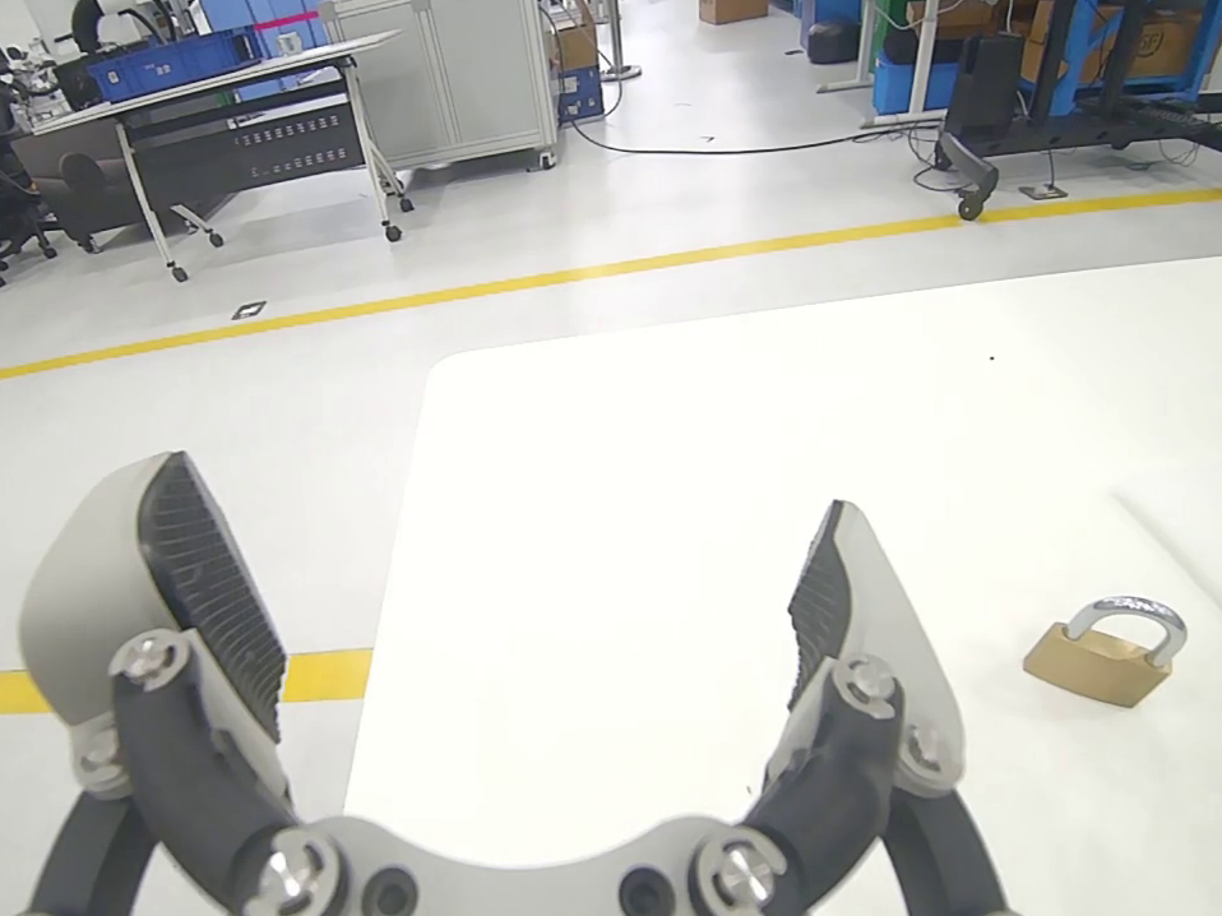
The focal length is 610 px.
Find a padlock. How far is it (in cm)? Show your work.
Pixel: (1074, 657)
Edges: (1056, 622), (1172, 670)
Size in pixels = √((1172 − 1056)² + (670 − 622)²) = 126 px
Actual size ≈ 4.7 cm
Depth = focal length × actual size ÷ size in pixels = 610 × 4.7 ÷ 126 = 22.8 cm
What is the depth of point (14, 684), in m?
1.307
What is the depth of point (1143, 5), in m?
1.743
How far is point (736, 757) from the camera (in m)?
0.266
